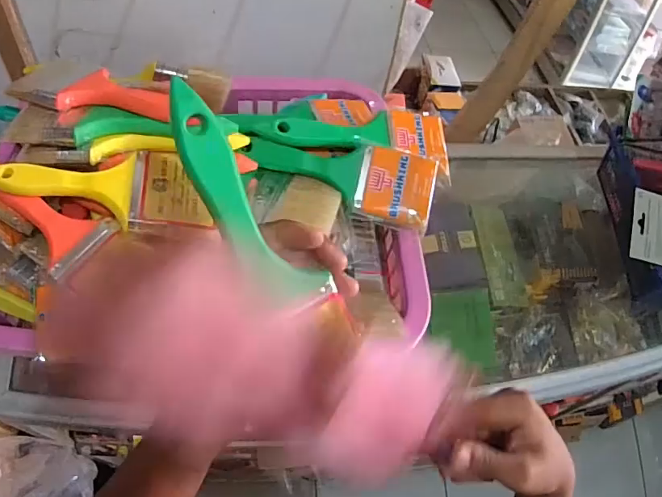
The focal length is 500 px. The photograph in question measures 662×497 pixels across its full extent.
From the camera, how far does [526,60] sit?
24.80 inches

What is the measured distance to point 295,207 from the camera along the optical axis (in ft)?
1.29

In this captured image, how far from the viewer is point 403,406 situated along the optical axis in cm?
26.3

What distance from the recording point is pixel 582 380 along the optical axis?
55.0 cm

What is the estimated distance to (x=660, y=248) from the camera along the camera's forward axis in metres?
0.53

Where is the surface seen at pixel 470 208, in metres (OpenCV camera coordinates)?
(0.239, -0.063, 0.823)

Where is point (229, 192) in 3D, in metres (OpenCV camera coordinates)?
(-0.051, -0.028, 0.243)

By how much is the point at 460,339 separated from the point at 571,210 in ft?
1.11

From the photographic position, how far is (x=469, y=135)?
80.6 cm

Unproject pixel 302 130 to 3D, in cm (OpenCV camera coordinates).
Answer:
(-2.4, -10.3, 42.5)

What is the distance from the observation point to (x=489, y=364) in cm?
72.3

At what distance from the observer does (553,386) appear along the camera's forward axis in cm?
54.2

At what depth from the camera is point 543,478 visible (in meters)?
0.32
